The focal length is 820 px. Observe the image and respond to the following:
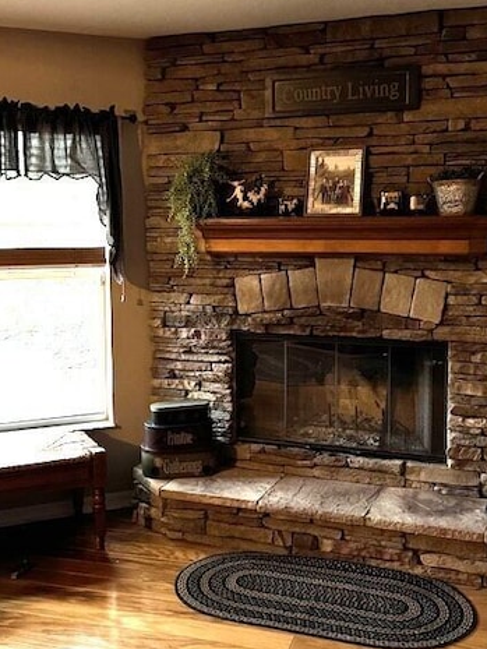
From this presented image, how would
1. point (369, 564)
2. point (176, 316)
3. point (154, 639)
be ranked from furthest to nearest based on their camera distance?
point (176, 316) > point (369, 564) > point (154, 639)

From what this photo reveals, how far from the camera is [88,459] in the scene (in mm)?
3623

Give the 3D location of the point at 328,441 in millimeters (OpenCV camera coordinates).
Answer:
(421, 580, 4088)

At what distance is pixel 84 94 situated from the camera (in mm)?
3979

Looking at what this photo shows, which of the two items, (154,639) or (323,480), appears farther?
(323,480)

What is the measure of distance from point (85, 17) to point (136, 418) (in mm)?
1994

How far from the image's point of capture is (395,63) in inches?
146

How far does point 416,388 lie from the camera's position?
3.92m

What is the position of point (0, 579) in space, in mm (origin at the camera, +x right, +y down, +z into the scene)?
(-1023, 1073, 3443)

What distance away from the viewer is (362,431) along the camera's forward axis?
403 centimetres

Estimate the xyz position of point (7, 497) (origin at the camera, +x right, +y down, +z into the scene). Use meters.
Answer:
(-1.16, 0.85, 4.00)

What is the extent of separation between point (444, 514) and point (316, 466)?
2.39 feet

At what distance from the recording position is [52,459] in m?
3.55

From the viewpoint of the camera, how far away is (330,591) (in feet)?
10.8

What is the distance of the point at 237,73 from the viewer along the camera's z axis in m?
3.94

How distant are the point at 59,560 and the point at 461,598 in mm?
1711

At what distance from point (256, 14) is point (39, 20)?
991mm

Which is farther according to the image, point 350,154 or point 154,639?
point 350,154

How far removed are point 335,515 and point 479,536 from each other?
0.60 metres

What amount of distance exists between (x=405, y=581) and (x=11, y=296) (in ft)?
7.36

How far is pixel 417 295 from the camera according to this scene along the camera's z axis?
3772 millimetres

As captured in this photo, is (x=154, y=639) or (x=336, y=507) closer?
(x=154, y=639)

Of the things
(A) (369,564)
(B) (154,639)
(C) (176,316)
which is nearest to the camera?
(B) (154,639)
